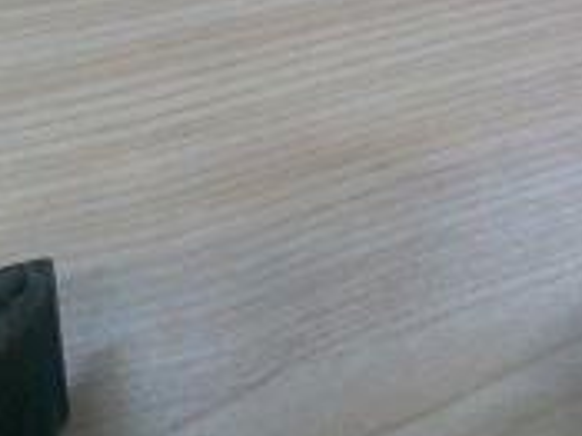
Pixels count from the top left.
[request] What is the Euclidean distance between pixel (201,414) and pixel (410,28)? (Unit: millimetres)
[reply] 81
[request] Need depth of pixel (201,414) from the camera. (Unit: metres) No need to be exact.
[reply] 0.10
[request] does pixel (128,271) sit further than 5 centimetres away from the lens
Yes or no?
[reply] yes
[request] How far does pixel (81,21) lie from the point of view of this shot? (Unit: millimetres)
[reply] 139
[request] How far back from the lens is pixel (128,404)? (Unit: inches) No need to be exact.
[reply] 4
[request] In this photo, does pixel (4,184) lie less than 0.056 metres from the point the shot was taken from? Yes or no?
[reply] no
